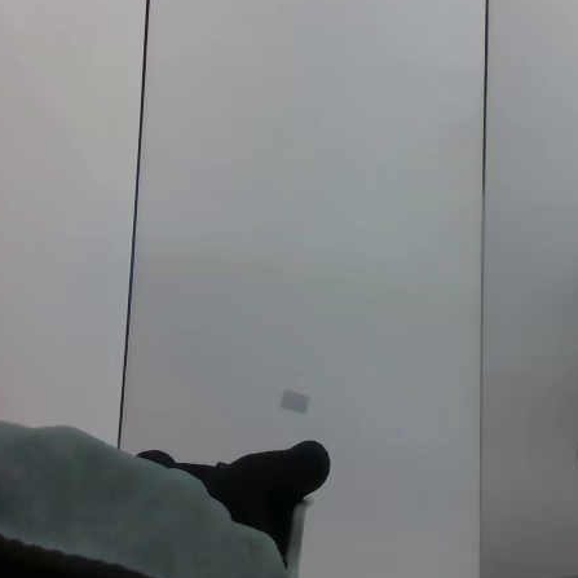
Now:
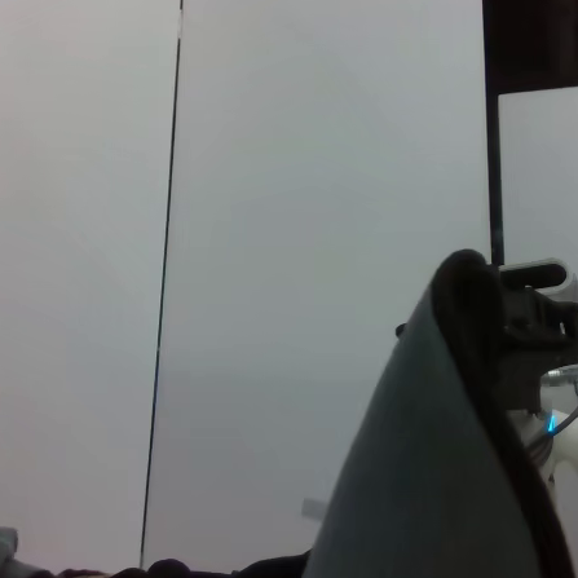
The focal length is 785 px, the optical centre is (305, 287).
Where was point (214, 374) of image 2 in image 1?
[189, 260]
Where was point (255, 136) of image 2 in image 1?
[238, 7]
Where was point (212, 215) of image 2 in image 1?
[191, 92]
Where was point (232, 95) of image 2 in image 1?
out of view
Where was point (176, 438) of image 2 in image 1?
[149, 324]
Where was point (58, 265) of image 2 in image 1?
[28, 137]
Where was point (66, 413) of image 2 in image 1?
[37, 293]
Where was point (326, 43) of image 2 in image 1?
out of view
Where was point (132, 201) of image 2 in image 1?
[105, 71]
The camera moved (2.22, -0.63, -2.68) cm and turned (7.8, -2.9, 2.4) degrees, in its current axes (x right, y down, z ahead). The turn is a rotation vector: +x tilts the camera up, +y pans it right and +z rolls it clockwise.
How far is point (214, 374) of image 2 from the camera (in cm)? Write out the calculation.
Same point in image 1: (189, 260)
Lens distortion: small
With the camera's turn undone = (189, 260) rotated by (-7.8, 2.9, -2.4) degrees = (230, 371)
Shift in x = 230 - 214 = 16 px
Pixels from centre = 230 - 305 = -75 px
Depth = (focal length * move right - pixels from centre * move ahead) / shift = (785 * 2.22 - (-75) * (-2.68)) / 16 = (1742.7 - 201) / 16 = 1541.7 / 16 = 96.4 cm
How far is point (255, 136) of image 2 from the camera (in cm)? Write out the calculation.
Same point in image 1: (238, 7)
Lens distortion: small
With the camera's turn undone = (238, 7) rotated by (-7.8, 2.9, -2.4) degrees = (271, 125)
Shift in x = 271 - 255 = 16 px
Pixels from centre = 271 - 305 = -34 px
Depth = (focal length * move right - pixels from centre * move ahead) / shift = (785 * 2.22 - (-34) * (-2.68)) / 16 = (1742.7 - 91.12) / 16 = 1651.58 / 16 = 103.2 cm
